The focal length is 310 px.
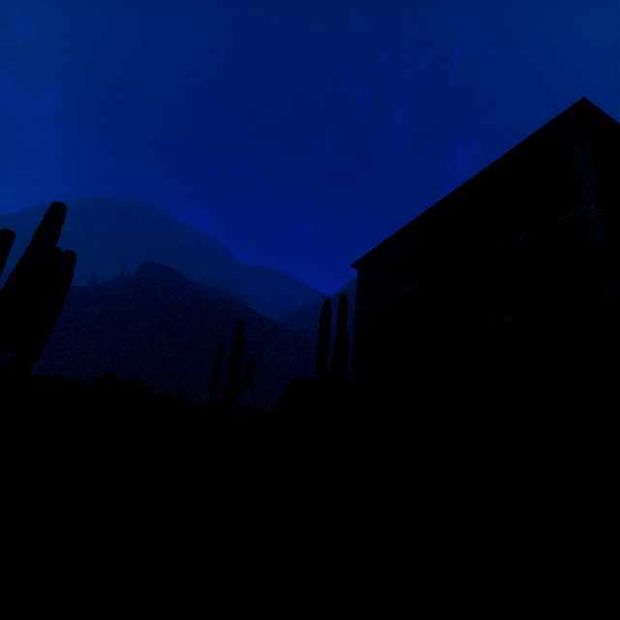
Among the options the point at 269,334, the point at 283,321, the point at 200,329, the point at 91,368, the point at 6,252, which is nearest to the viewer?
the point at 6,252

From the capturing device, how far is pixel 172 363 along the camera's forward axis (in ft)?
90.6

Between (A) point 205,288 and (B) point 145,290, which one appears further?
(A) point 205,288

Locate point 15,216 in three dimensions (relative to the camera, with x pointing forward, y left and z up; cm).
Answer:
(7581, 7190, 2286)

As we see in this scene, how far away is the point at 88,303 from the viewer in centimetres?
3316

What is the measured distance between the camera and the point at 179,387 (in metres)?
24.4

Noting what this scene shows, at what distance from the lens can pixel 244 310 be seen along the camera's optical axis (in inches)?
1505

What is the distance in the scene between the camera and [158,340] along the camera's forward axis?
1168 inches

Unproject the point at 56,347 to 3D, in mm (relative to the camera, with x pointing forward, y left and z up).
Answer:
(27641, 22588, -3326)

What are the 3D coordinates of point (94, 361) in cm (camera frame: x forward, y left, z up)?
(2594, 1803, -434)

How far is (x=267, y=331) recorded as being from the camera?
36.1 metres

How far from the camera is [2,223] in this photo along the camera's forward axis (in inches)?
2689

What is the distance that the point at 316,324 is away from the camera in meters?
50.5

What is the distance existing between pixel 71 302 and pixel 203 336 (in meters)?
15.7

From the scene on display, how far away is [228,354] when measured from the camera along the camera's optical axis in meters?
30.4

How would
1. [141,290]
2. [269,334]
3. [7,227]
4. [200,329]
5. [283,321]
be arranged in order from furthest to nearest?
[7,227]
[283,321]
[141,290]
[269,334]
[200,329]

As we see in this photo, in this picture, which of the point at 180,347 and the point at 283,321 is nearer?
the point at 180,347

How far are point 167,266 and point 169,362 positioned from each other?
2299 cm

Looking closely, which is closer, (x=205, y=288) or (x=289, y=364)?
(x=289, y=364)

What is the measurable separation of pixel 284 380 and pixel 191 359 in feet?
29.9

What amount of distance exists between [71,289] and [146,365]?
62.2 ft

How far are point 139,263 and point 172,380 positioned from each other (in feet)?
175

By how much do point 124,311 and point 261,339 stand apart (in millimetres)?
14421
